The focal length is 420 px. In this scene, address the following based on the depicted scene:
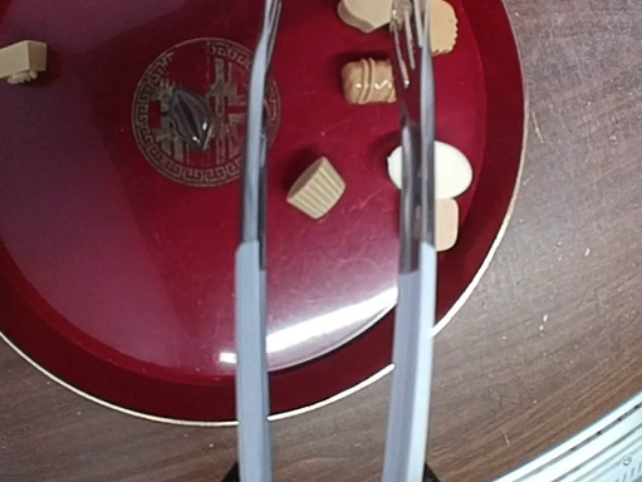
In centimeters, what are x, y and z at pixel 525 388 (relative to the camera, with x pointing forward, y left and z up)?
(25.0, -13.8, -9.8)

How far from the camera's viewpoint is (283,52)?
18.4 cm

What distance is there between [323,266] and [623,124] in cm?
21.4

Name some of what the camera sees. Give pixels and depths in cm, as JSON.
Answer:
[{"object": "tan chocolate", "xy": [317, 188], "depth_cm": 18.3}]

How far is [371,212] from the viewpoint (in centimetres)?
20.6

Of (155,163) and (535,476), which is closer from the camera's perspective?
(155,163)

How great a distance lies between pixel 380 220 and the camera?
0.207 metres

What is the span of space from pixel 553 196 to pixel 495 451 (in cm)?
18.1

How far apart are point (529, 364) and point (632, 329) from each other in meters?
0.101

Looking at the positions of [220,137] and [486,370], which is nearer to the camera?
[220,137]

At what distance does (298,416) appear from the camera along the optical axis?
0.230 metres

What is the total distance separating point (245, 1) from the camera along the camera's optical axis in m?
0.176

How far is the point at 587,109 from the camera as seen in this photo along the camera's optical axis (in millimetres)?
214

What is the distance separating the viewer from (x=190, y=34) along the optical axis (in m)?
0.176

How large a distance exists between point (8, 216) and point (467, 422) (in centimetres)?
30.0

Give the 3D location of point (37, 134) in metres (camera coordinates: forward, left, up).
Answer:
(0.175, 0.141, 0.055)

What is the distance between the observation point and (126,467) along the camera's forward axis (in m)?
0.224
